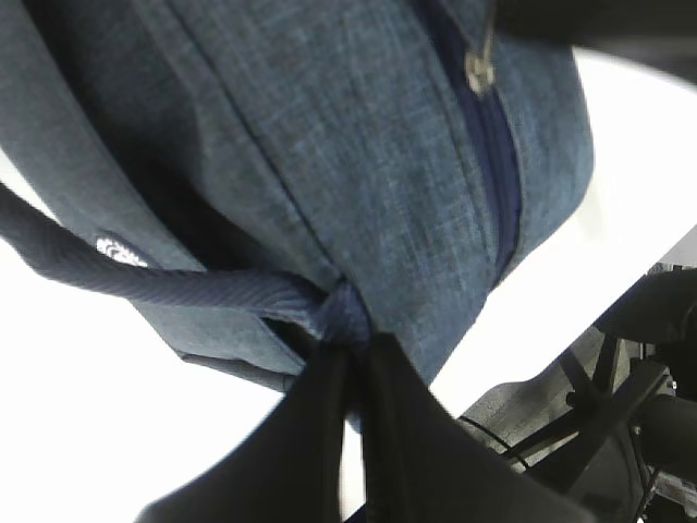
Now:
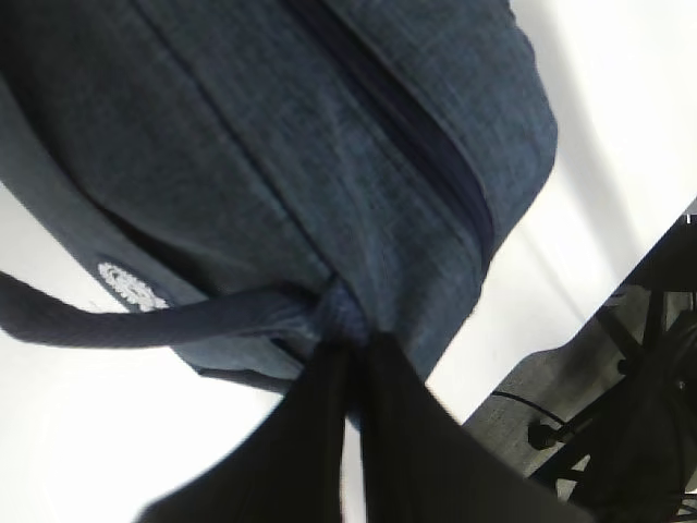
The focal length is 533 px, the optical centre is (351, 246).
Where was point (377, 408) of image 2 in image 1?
on the gripper
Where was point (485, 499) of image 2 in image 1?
on the gripper
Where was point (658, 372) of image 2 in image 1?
[617, 414]
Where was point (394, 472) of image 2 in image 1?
on the gripper
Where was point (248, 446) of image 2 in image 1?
on the gripper
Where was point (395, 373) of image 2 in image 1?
on the gripper
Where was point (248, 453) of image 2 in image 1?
on the gripper
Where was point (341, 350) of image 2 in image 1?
on the gripper
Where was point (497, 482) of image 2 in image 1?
on the gripper
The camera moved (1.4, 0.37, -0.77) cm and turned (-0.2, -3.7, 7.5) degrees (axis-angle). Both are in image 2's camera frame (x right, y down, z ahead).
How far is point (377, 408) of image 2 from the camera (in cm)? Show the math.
Same point in image 1: it moves with the camera, so can't triangulate
Estimated depth ~ 9.1 cm
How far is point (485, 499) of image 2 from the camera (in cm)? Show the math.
Same point in image 1: it moves with the camera, so can't triangulate
Estimated depth ~ 6.2 cm
